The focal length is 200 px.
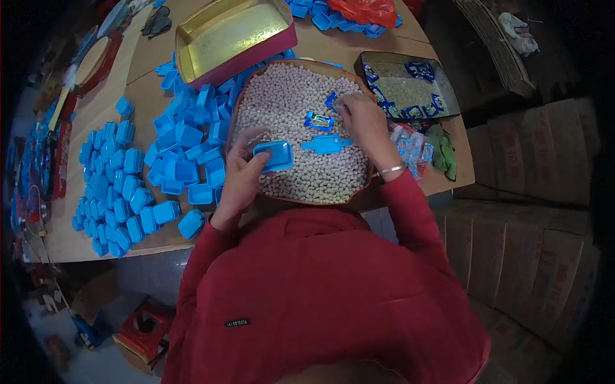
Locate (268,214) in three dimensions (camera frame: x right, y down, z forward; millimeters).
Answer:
(-79, 32, 407)

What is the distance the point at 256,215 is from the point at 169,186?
225 millimetres

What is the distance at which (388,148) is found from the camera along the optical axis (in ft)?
0.99

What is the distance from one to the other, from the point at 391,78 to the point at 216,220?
531 mm

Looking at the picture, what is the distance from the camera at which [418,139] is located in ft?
1.28

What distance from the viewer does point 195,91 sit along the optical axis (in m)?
0.32

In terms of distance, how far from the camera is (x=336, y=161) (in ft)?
1.29

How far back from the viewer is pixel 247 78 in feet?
1.12

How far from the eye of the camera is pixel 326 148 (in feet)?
1.29

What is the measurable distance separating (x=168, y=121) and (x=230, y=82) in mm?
169

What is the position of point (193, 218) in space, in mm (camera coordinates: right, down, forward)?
(-230, 40, 351)

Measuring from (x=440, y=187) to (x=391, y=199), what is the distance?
0.25 m

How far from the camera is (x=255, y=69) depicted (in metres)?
0.34

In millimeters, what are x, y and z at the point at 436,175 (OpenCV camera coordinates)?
(347, -65, 442)

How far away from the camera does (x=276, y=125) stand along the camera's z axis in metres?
0.38

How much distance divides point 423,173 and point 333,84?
0.948ft

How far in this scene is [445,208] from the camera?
1.04m

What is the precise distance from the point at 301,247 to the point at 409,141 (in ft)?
1.12
